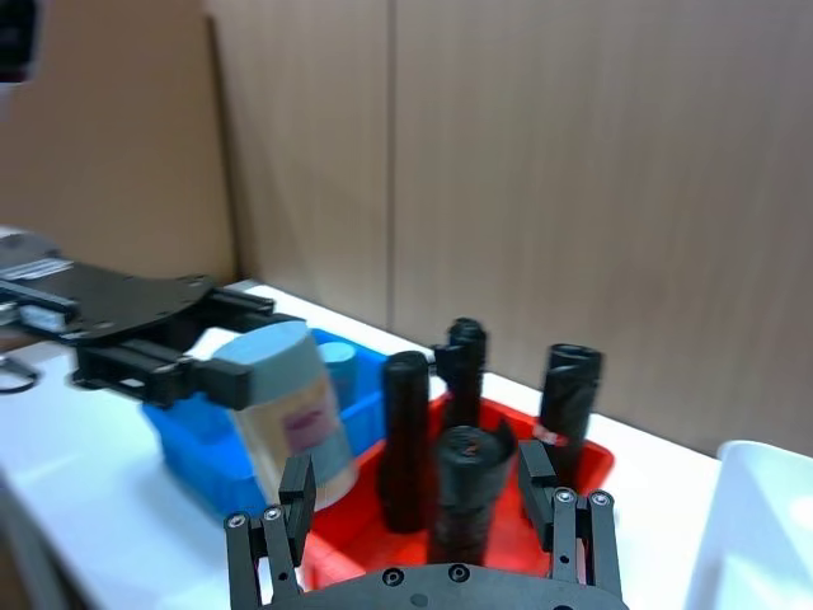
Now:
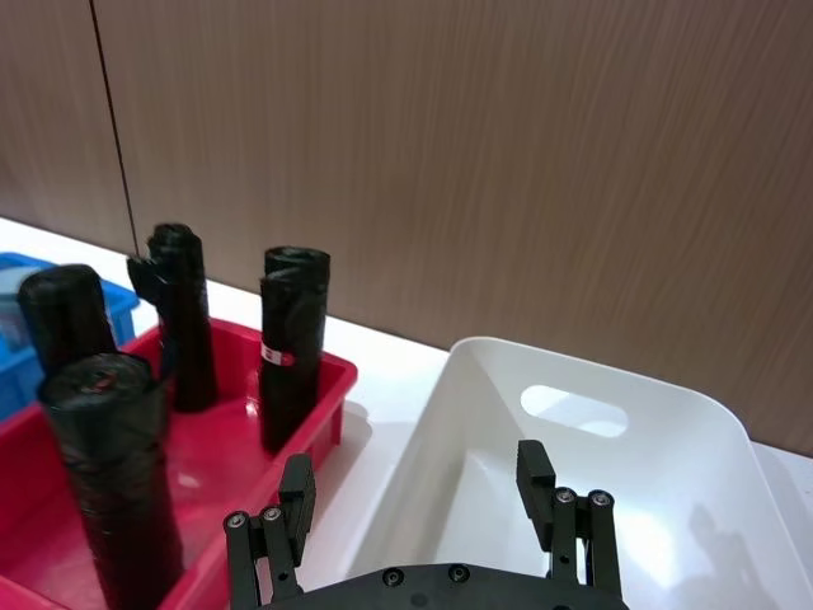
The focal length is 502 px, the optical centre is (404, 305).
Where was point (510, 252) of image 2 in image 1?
[765, 356]
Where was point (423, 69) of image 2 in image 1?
[681, 188]
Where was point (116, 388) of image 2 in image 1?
[481, 454]
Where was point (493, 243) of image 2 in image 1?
[746, 346]
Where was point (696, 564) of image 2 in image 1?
out of view
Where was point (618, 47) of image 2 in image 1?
out of view
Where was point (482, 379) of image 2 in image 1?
[749, 483]
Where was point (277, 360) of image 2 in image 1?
[551, 440]
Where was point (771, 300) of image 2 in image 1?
out of view
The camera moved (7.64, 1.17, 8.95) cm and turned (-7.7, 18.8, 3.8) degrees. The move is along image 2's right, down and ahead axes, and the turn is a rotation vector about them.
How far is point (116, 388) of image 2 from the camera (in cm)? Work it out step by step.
In image 1: (481, 454)
Lens distortion: small
Corrected for the turn = (481, 454) rotated by (7.7, -18.8, -3.8) degrees = (322, 383)
Disparity in x = 322 − 116 = 206 px
Pixels from centre = 322 − 404 = -82 px
Depth = (focal length × move right − pixels from centre × move ahead) / disparity = (502 × 7.64 − (-82) × 8.95) / 206 = (3835.28 − (-733.9)) / 206 = 4569.18 / 206 = 22.2 cm
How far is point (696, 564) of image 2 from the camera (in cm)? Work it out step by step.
In image 1: out of view, so can't triangulate
Depth by eye ≈ 31.5 cm
